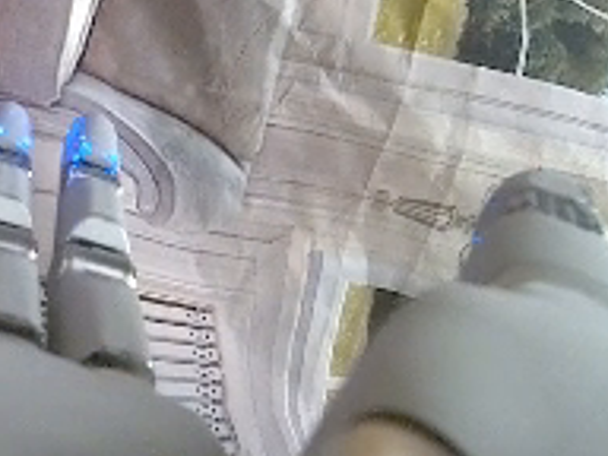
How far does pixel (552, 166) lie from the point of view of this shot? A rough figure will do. Roughly 67 cm from the viewpoint.
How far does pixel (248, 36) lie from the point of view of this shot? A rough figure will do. Roughly 57 cm from the viewpoint.
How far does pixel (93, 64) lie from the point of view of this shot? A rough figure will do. Roughly 53 cm from the viewpoint.
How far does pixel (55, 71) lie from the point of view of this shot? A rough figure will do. Roughly 49 cm from the viewpoint.
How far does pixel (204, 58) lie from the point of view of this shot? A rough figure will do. Roughly 57 cm from the viewpoint.
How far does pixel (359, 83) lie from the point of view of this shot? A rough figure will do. Roughly 60 cm from the viewpoint.
